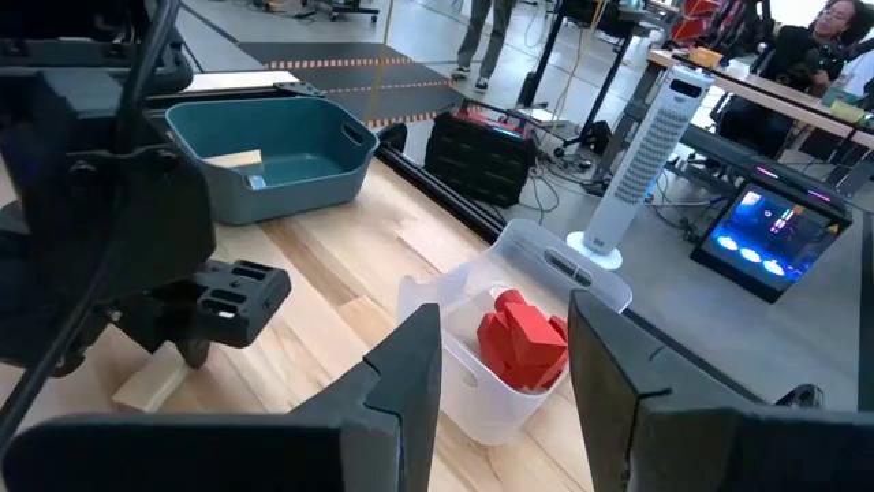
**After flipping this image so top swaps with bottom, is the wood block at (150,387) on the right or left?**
Left

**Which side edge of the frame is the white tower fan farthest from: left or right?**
Left

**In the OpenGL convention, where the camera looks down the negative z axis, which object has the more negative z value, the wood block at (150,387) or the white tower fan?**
The white tower fan

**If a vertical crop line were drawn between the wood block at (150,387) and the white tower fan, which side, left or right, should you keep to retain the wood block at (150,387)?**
Left

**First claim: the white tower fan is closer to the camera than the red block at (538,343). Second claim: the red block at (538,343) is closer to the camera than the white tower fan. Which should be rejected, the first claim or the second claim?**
The first claim

